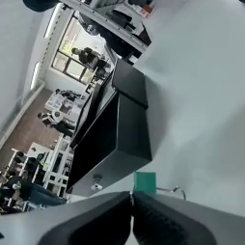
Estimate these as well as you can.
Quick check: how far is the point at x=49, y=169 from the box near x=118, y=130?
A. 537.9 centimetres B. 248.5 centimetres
B
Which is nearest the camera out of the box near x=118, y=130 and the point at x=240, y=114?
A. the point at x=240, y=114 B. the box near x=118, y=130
A
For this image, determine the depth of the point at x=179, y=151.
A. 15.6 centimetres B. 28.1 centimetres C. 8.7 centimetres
A
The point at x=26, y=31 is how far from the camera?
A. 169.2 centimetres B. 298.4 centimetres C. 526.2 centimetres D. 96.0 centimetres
B
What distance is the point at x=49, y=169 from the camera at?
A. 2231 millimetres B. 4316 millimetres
A
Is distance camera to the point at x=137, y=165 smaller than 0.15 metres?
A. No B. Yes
A
